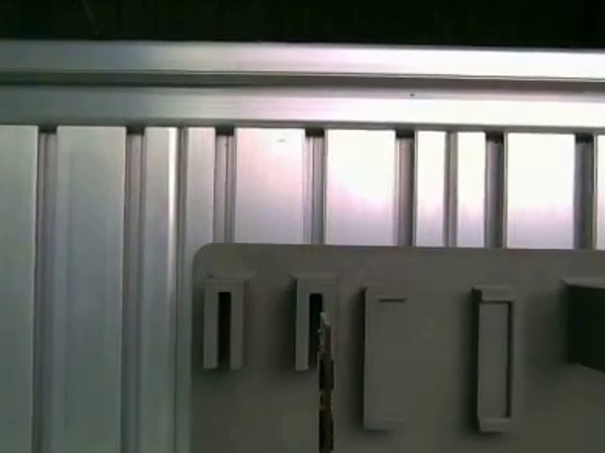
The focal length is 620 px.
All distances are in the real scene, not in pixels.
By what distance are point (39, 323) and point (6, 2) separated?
0.99 metres

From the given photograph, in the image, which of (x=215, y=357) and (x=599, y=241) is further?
(x=599, y=241)

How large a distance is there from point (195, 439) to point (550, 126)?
208 mm

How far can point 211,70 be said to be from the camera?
27.2cm

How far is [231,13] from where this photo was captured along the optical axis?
107.4 centimetres

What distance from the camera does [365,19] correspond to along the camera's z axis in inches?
42.42

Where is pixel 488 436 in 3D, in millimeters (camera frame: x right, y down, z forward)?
(80, 91, 262)

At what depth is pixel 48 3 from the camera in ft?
3.50

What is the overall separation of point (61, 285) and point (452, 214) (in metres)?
0.18

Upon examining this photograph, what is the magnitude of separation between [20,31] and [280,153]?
3.203ft

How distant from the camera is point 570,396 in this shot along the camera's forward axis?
264 millimetres

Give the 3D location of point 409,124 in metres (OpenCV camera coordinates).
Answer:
(0.047, -0.045, 0.274)

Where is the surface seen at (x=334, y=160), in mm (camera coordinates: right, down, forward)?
(14, -29, 273)

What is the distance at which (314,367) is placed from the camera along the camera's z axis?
0.831 ft

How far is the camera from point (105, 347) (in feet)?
0.87

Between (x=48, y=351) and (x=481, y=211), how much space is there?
20.2cm

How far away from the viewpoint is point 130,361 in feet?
0.87

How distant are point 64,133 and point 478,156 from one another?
7.25 inches

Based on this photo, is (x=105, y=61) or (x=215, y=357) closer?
(x=215, y=357)

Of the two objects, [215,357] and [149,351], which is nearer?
[215,357]

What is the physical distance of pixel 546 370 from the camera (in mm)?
265
